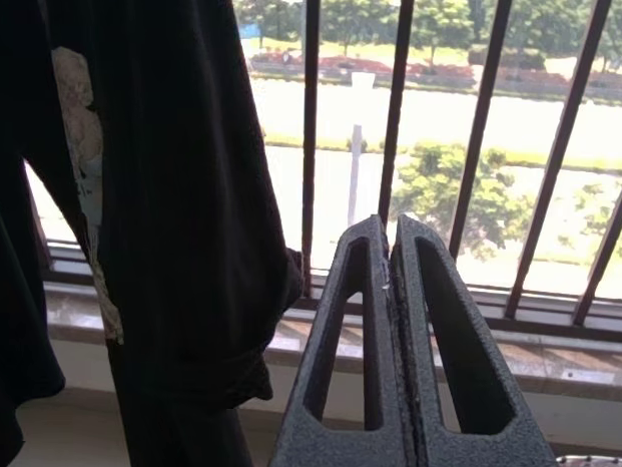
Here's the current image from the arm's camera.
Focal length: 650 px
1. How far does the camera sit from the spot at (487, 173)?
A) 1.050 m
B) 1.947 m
A
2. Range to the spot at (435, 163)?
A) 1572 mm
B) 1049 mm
B
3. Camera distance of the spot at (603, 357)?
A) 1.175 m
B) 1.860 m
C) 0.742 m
A
